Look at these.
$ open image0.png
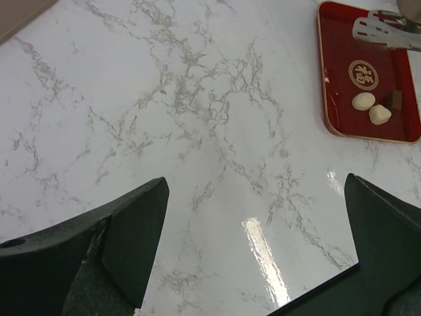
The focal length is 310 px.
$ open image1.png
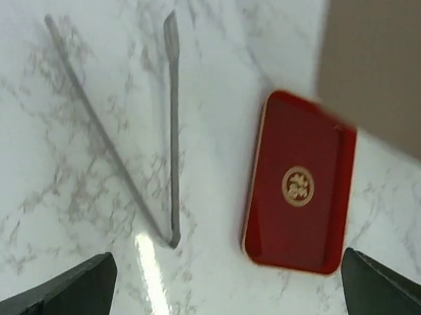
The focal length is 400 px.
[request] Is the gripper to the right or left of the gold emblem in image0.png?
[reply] left
